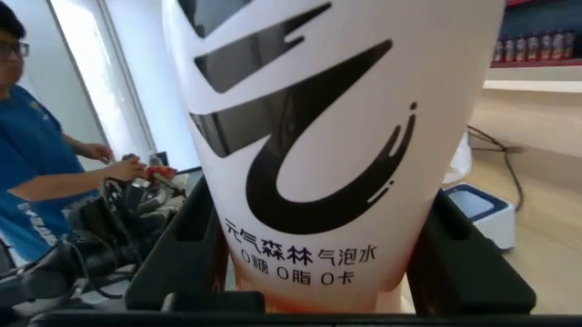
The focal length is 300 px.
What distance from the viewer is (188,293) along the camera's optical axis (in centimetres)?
6.2

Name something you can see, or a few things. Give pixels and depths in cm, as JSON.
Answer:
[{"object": "bottle", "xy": [327, 154], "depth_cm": 5.5}]

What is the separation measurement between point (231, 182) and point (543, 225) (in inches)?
20.51

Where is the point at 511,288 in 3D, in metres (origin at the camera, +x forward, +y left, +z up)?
(0.066, -0.049, -0.028)

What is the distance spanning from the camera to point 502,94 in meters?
0.74

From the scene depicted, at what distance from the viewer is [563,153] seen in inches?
23.21

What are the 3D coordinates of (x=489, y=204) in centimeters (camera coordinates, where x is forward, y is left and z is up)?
(39.6, -26.8, -5.7)

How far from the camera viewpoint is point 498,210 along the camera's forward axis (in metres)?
0.38

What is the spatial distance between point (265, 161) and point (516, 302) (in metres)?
0.06

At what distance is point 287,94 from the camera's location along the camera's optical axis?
4.9 cm

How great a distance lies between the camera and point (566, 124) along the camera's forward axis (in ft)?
2.01

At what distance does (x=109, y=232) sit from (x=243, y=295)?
0.47 m

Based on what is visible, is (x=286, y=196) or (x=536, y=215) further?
(x=536, y=215)

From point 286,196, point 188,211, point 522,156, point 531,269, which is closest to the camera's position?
point 286,196

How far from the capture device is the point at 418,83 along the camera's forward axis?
0.05 metres

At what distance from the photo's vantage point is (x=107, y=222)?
0.45 m

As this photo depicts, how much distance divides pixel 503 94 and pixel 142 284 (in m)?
0.89

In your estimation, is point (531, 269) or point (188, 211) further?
point (531, 269)
